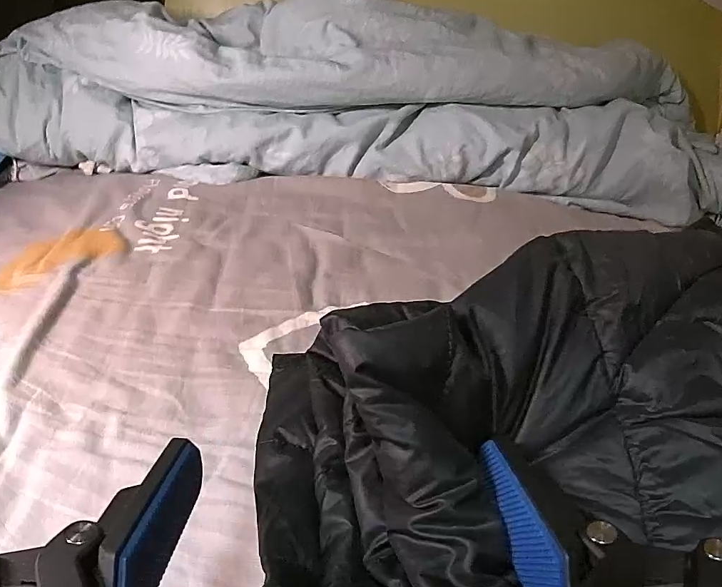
What is the depth value of the crumpled pale-blue duvet at (339,103), in cm? No need to be exact. Write numbers in words.

Fifty-two centimetres.

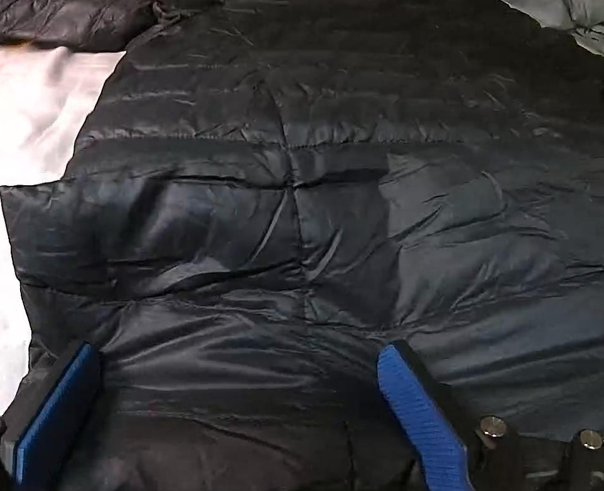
What is the depth value of the point at (512,294), in cm? No need to be exact. Write numbers in words.

Twelve centimetres.

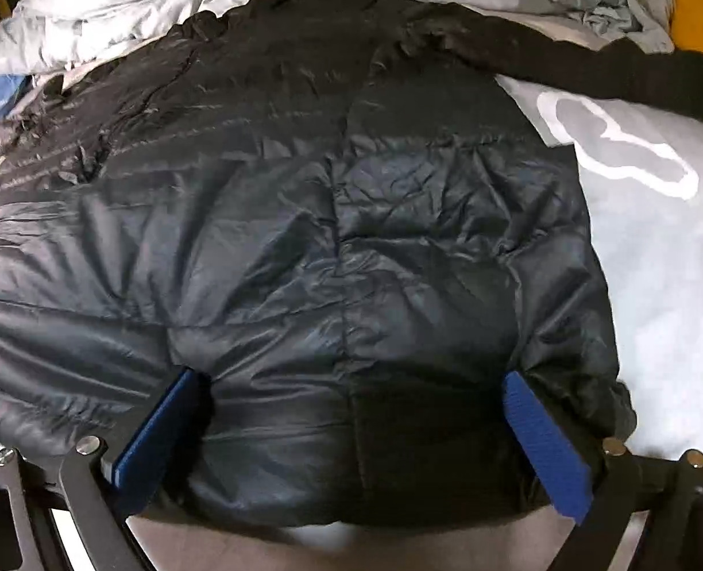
What is the depth value of the point at (629,357), in cm? No need to be exact. Write numbers in words.

Ten centimetres.

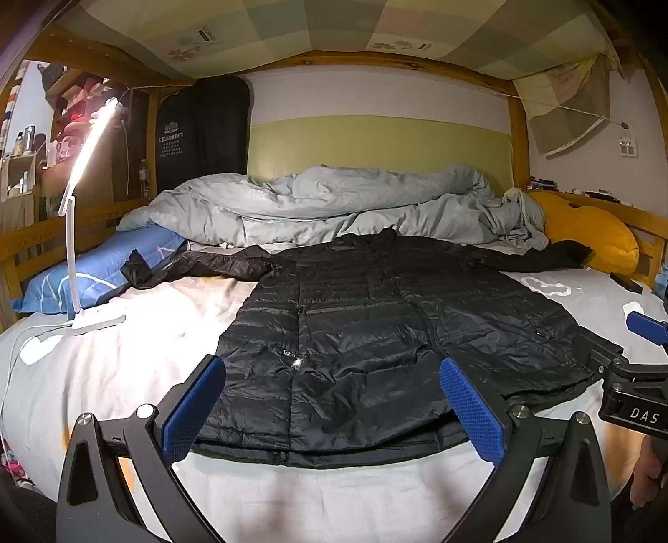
What is the depth value of the point at (377,345), in cm? No need to be exact. Write numbers in words.

Twenty-nine centimetres.

